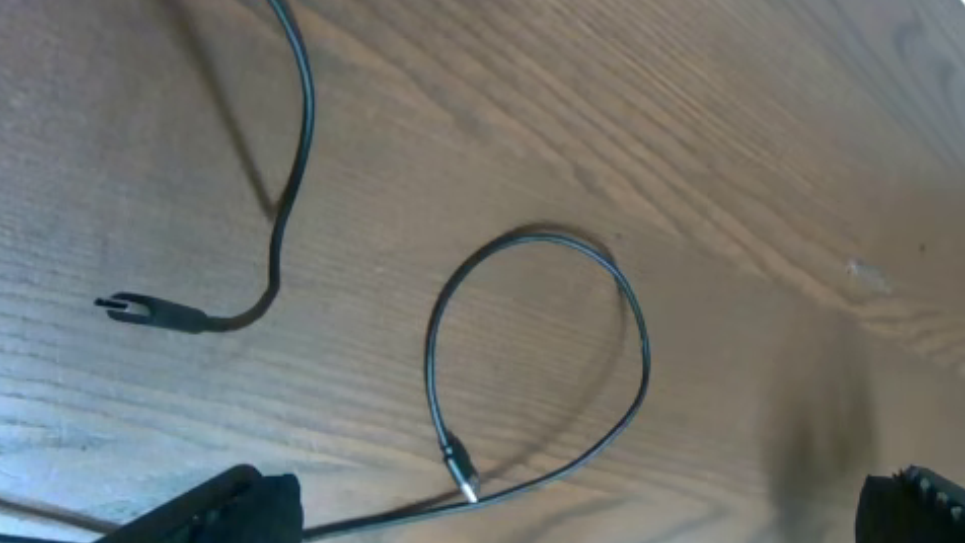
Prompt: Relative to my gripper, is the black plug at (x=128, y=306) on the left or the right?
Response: Should be left.

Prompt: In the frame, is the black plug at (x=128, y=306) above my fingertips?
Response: Yes.

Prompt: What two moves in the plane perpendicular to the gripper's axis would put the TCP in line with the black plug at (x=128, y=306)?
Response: You'd move 18.5 cm left and 5.7 cm down.

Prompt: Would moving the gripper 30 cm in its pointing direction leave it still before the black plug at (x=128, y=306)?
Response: No

